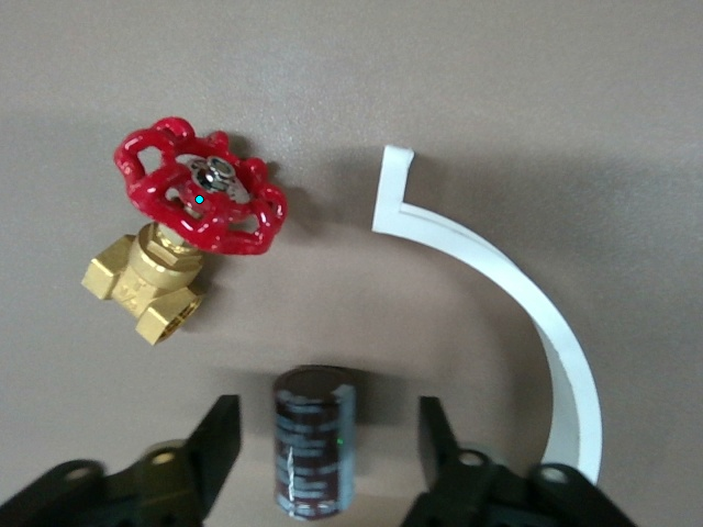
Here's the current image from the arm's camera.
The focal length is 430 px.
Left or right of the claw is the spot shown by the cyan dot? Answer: left
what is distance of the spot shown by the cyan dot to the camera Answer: 0.114 meters
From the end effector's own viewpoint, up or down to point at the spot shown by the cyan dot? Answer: up
